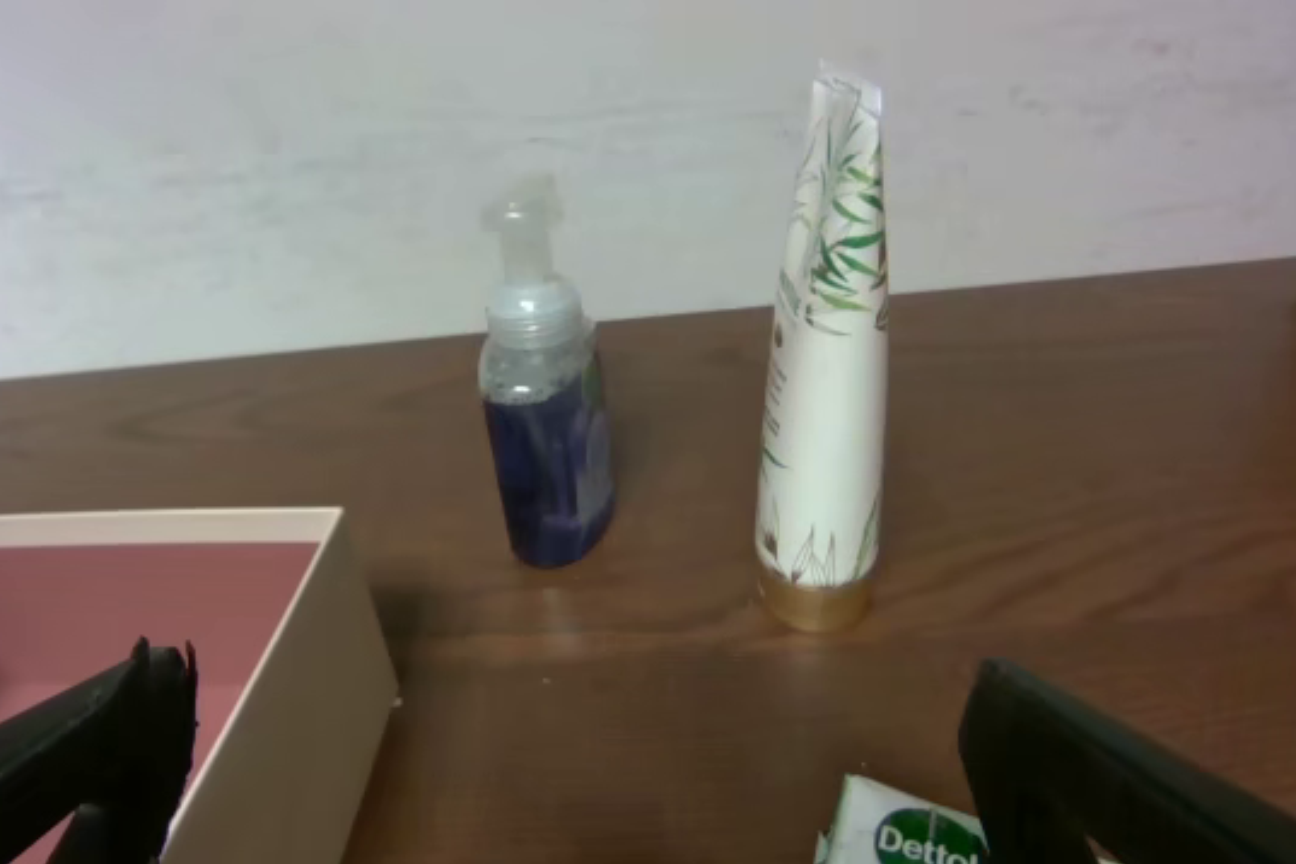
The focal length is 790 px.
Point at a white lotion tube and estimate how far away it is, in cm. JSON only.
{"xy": [826, 389], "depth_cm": 26.6}
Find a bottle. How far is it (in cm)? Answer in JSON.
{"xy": [541, 375], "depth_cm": 32.6}
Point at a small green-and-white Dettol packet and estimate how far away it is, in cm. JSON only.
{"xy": [896, 831], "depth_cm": 21.6}
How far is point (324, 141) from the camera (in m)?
0.527
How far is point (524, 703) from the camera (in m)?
0.305
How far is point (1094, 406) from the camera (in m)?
0.440
